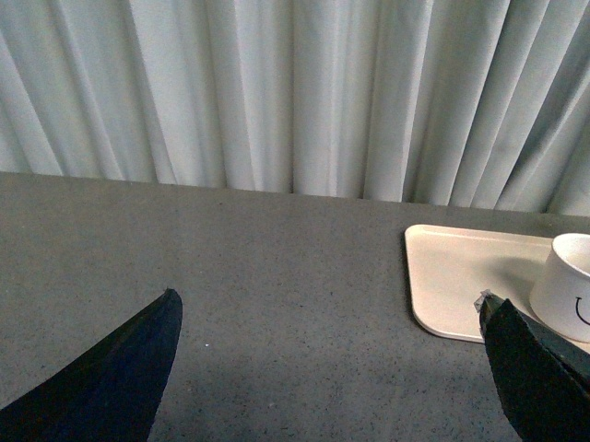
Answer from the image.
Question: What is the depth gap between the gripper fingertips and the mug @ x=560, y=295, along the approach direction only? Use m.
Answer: Close to 0.205 metres.

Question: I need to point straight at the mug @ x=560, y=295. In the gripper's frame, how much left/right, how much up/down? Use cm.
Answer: The gripper should go 25.8 centimetres to the right and 17.4 centimetres down.

